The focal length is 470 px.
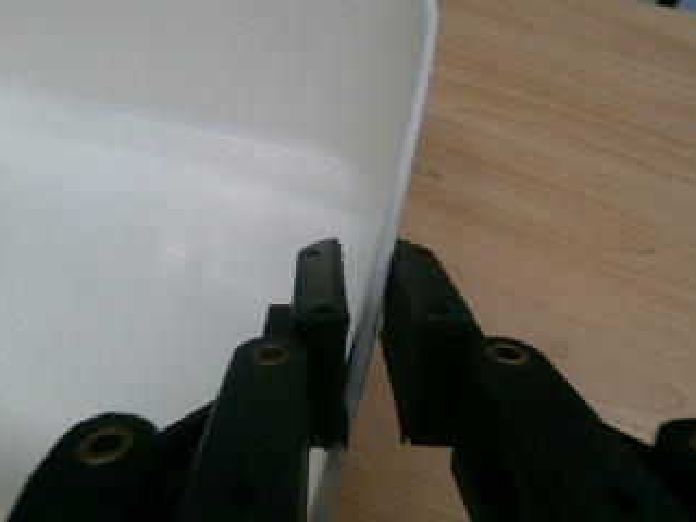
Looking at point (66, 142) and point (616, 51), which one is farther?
point (616, 51)

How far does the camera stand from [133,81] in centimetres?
21.5

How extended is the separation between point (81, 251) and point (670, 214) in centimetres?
26.7

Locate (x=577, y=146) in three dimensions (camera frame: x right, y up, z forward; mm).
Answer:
(115, 57, 245)

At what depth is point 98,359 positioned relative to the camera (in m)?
0.18

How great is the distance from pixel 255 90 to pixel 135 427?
17.7cm

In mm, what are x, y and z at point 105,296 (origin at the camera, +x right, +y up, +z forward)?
(-101, -15, 189)

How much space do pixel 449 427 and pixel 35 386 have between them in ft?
0.54

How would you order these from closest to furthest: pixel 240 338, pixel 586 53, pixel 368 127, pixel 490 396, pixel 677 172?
pixel 490 396 → pixel 240 338 → pixel 368 127 → pixel 677 172 → pixel 586 53

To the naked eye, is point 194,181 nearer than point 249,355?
No

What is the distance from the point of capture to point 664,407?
0.596 ft

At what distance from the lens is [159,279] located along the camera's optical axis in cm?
19.3

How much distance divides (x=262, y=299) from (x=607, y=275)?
14.7 centimetres

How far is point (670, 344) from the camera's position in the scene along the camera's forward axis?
0.19 meters

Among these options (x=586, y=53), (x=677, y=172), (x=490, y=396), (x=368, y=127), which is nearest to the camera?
(x=490, y=396)

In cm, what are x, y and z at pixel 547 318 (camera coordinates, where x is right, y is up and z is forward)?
(8.0, -2.3, 19.6)

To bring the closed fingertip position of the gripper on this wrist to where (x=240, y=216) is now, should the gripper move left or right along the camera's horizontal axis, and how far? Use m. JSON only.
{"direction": "left", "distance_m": 0.049}

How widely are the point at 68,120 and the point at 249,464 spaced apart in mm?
241

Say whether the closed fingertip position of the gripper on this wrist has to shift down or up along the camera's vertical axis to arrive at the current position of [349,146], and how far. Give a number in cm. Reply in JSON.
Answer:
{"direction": "up", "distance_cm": 6.1}

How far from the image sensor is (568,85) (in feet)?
0.88

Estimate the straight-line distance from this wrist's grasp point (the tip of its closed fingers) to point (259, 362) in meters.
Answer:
0.04

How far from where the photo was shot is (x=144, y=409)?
0.17 meters

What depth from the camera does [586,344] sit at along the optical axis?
0.19 m

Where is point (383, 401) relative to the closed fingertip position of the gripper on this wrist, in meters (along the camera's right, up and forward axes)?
(0.012, -0.043, 0.063)

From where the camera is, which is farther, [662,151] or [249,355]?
[662,151]

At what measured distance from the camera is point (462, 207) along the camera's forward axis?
8.74 inches

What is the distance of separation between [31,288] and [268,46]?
14.1 cm
